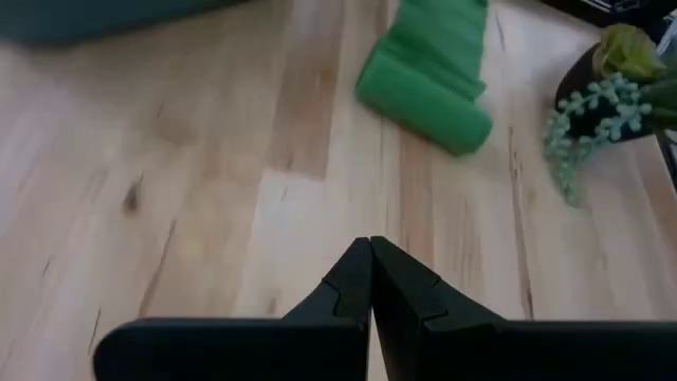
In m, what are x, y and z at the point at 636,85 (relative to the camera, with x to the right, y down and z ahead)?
(0.262, -0.096, 0.301)

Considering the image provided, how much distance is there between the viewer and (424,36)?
1.100ft

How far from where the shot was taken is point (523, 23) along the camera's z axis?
41.9 centimetres

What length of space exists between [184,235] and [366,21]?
257mm

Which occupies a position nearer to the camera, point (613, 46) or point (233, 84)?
point (233, 84)

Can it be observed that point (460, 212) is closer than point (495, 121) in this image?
Yes

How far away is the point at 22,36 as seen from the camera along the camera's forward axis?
0.212 meters

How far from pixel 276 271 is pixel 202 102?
0.424ft

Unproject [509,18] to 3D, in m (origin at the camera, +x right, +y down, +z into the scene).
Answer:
(0.205, -0.213, 0.414)

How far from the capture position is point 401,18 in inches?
13.29

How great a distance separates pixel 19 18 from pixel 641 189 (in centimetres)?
55.2

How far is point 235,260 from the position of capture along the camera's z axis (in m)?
0.207

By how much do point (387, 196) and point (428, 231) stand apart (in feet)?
0.134

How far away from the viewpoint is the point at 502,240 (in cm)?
27.9

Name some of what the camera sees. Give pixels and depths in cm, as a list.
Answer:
- roll [423, 89]: 27.1 cm

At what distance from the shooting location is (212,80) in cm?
24.9

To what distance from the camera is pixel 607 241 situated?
12.56 inches

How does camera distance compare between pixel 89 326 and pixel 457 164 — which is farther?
pixel 457 164
